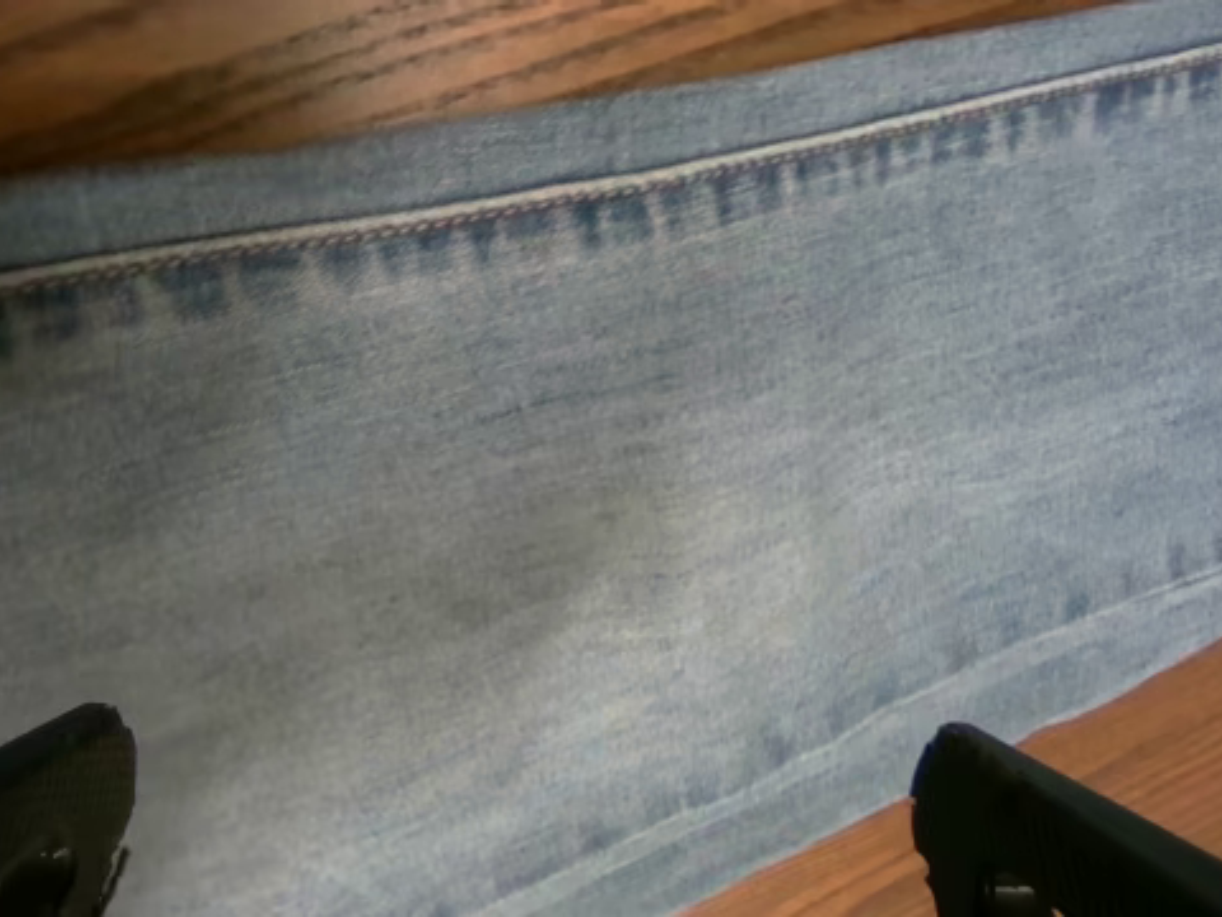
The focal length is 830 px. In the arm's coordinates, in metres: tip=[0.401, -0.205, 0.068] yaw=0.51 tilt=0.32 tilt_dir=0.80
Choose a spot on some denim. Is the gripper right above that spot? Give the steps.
Denim: at (528, 513)
Spot straight below the gripper: (410, 503)
Gap right in the image ≈ 0.023 m
Gap up in the image ≈ -0.005 m
Image right, in the arm's axes = (cos(yaw), sin(yaw)) = (cos(0.51), sin(0.51)) = (0.873, 0.488)
Image up, in the arm's axes = (-sin(yaw), cos(yaw)) = (-0.488, 0.873)
Move = gap right · image right + gap up · image up = 0.023 · (0.873, 0.488) + (-0.005) · (-0.488, 0.873) = (0.023, 0.007) m
New position = tip + move = (0.401, -0.205) + (0.023, 0.007) = (0.424, -0.198) m
Distance to move = √(0.023² + 0.007²) = 0.024 m
Lined up (within 0.02 m)? 0.024 ≥ 0.02, so no
